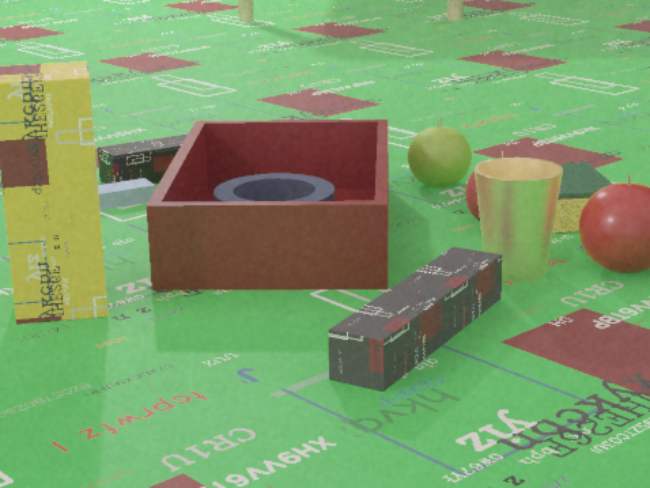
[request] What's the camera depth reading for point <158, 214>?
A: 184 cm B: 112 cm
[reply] B
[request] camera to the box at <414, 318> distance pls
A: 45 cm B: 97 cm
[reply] B
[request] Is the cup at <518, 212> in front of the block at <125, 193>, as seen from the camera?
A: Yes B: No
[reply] A
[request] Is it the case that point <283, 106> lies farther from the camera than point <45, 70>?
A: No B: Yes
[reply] B
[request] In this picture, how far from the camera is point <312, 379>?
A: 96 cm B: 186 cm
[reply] A
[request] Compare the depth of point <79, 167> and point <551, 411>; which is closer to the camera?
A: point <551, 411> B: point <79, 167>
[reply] A
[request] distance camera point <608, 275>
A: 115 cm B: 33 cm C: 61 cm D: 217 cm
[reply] A
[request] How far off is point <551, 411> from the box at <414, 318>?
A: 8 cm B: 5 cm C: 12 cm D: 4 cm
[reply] C
